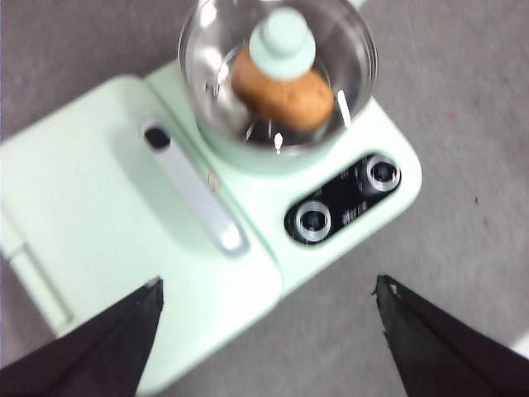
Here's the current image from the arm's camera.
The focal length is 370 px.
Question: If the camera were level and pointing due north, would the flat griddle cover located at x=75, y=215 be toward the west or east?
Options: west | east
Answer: west

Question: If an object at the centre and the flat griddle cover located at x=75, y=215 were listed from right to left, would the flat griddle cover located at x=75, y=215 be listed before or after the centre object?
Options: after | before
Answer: after

